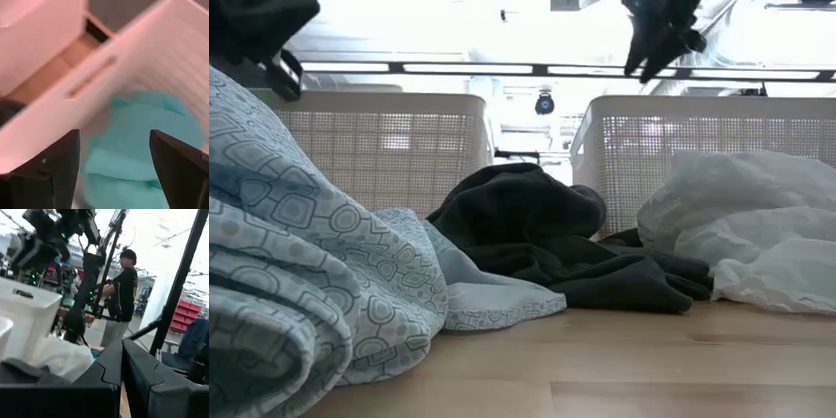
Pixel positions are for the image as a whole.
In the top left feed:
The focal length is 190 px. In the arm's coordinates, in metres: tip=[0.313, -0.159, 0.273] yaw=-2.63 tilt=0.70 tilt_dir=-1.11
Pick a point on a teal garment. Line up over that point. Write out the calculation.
Teal garment: pixel (144, 139)
Spot straight below the gripper: (103, 158)
Offset right in the picture ~ 0.063 m
Offset up in the picture ~ 0.029 m
Picture right, in the arm's axes = (cos(yaw), sin(yaw)) = (cos(-2.63), sin(-2.63)) = (-0.872, -0.490)
Picture up, in the arm's axes = (-sin(yaw), cos(yaw)) = (0.490, -0.872)
Move = offset right * picture right + offset up * picture up = 0.063 * (-0.872, -0.490) + 0.029 * (0.490, -0.872) = (-0.041, -0.056) m
Target = tip + move = (0.313, -0.159) + (-0.041, -0.056) = (0.272, -0.215) m
Length of the move = sqrt((-0.041)**2 + (-0.056)**2) = 0.069 m
Lined up already (within 0.02 m)? 0.069 >= 0.02, so no
